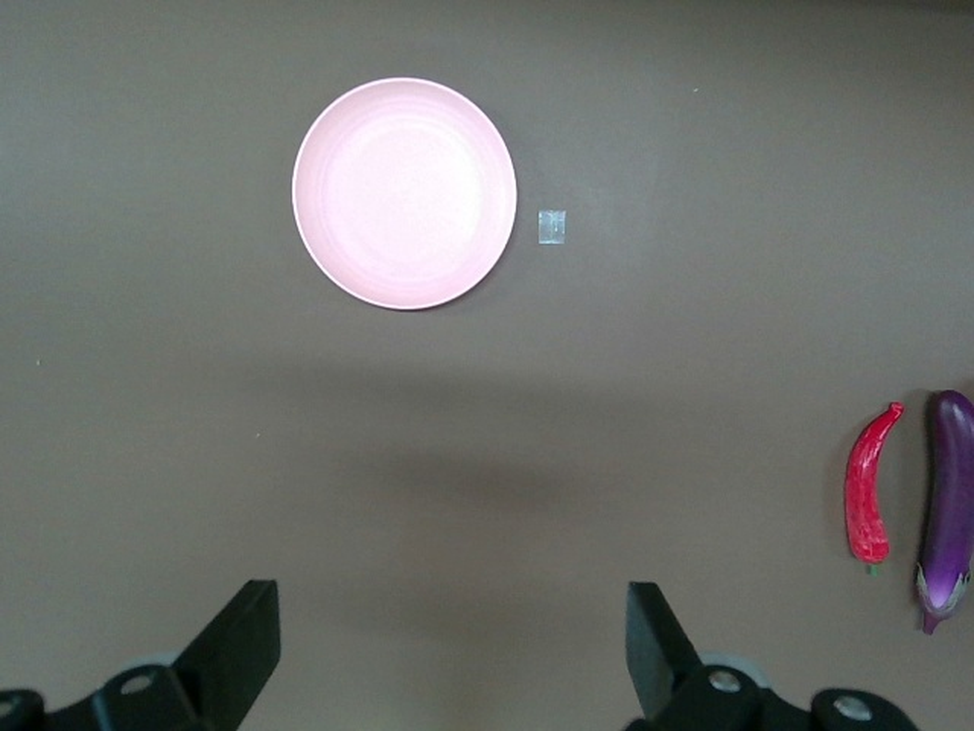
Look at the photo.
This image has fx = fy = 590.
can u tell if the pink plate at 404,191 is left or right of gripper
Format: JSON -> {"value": "left"}
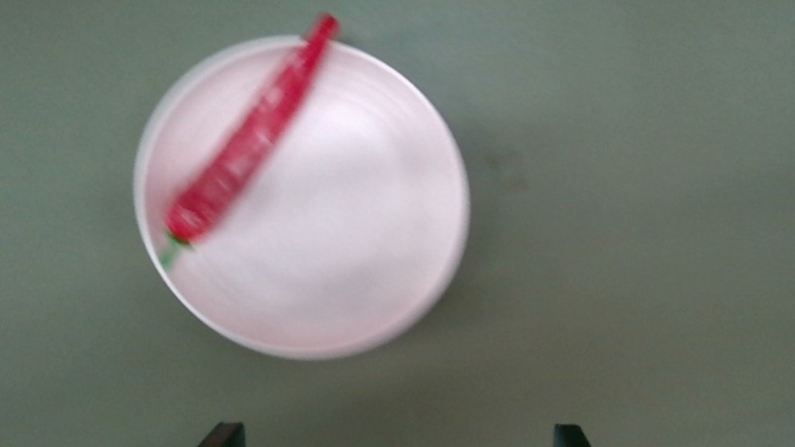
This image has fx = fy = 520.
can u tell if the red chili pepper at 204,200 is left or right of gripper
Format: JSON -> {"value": "left"}
